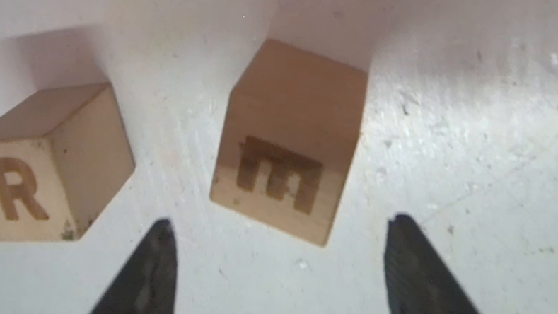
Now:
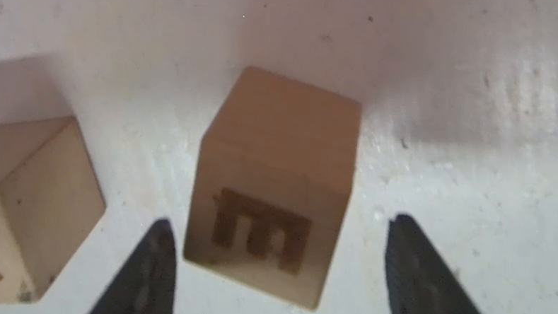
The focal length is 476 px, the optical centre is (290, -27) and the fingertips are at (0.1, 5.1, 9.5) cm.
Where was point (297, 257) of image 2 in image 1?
[310, 197]
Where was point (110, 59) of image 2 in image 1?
[145, 31]
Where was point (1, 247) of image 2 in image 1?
[48, 190]
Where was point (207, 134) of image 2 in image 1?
[234, 89]
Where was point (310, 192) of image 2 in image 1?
[323, 139]
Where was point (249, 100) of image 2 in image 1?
[269, 65]
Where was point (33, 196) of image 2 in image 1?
[76, 147]
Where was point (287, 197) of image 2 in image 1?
[302, 143]
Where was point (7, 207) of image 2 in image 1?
[56, 154]
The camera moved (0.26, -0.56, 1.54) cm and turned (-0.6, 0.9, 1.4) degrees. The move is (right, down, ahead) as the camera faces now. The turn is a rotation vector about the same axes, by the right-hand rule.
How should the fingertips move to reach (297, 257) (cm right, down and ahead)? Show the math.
In image 1: (310, 197)
Lens distortion: small
With the camera's turn undone = (310, 197) rotated by (0.6, -0.9, -1.4) degrees = (308, 190)
Shift in y = 190 - 257 = -67 px
Pixels from centre = 190 - (-27) = 217 px
Depth = (focal length × move down - pixels from centre × move ahead) / shift = (476 × (-0.56) - 217 × 1.54) / (-67) = (-266.56 - 334.18) / (-67) = -600.74 / (-67) = 9.0 cm
Right of the camera ≈ 0.1 cm
Down from the camera ≈ 5.0 cm
From the fingertips = (right, down, depth) - fingertips = (0.1, 5.0, 9.0) - (0.1, 5.1, 9.5) = (0.0, -0.1, -0.5) cm
Between the fingers? yes
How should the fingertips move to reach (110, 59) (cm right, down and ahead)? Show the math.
In image 1: (145, 31)
Lens distortion: small
With the camera's turn undone = (145, 31) rotated by (0.6, -0.9, -1.4) degrees = (138, 30)
Shift in y = 30 - 59 = -29 px
Pixels from centre = 30 - (-27) = 57 px
Depth = (focal length × move down - pixels from centre × move ahead) / shift = (476 × (-0.56) - 57 × 1.54) / (-29) = (-266.56 - 87.78) / (-29) = -354.34 / (-29) = 12.2 cm
Right of the camera = (x - centre x) × depth / focal length = (110 - 290) × 12.2 / 476 = -4.6 cm
Down from the camera = (y - centre y) × depth / focal length = (59 - (-27)) × 12.2 / 476 = 2.2 cm
From the fingertips = (right, down, depth) - fingertips = (-4.6, 2.2, 12.2) - (0.1, 5.1, 9.5) = (-4.7, -2.9, 2.7) cm
Between the fingers? no
